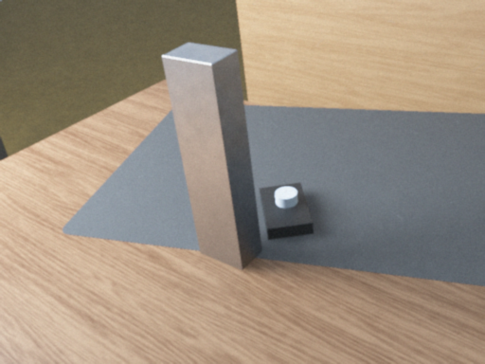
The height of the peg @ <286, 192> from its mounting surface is 1.4 centimetres.
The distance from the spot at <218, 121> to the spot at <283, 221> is 19.9 centimetres.
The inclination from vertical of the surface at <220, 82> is 0 deg.
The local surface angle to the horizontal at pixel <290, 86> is 90 deg.
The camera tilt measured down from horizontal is 32 deg.
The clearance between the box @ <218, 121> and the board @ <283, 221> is 2.2 centimetres.
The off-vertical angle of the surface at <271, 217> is 90 deg.
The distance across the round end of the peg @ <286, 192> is 2.9 centimetres.
